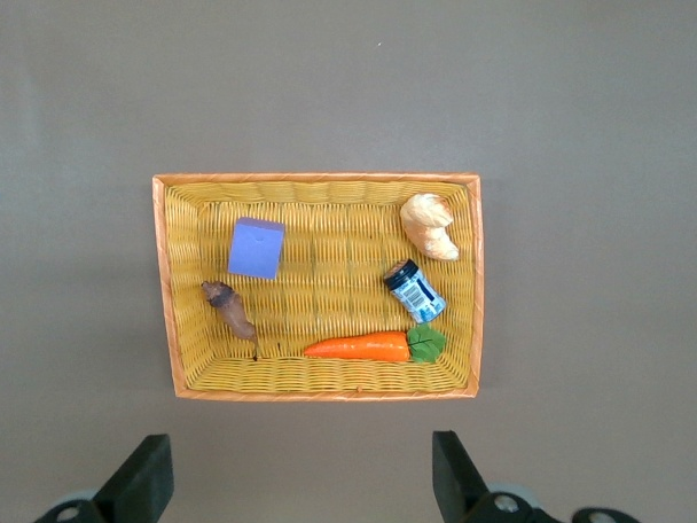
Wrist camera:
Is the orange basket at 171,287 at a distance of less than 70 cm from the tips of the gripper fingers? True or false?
true
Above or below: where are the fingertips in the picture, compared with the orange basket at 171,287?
below
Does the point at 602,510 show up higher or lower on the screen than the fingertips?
lower
